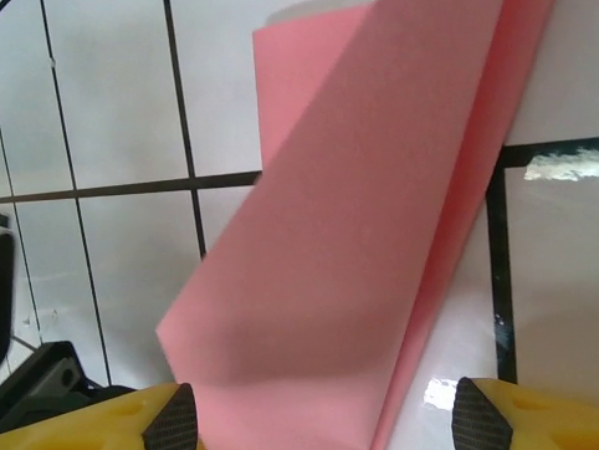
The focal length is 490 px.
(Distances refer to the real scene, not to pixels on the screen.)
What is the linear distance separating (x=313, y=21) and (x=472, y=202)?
0.182 ft

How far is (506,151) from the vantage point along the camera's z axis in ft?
0.28

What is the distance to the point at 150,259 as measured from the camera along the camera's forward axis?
18.9cm

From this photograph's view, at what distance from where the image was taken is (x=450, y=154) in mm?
77

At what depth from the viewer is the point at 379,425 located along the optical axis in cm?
11.5

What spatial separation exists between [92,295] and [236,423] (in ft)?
0.49

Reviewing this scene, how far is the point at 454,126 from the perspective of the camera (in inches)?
2.96

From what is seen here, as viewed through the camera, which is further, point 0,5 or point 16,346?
point 16,346

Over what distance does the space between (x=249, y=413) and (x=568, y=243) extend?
79 mm

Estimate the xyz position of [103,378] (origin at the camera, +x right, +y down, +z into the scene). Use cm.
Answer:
(-9.8, 7.7, 24.9)

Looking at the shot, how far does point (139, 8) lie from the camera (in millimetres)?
164

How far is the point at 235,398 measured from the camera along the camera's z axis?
0.12 m

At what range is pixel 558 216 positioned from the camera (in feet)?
0.27

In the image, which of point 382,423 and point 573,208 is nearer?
point 573,208

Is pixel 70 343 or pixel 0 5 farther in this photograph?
pixel 0 5

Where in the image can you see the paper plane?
[377, 233]

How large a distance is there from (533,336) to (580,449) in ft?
0.08

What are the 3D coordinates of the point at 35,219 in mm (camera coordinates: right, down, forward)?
(-148, -3, 279)
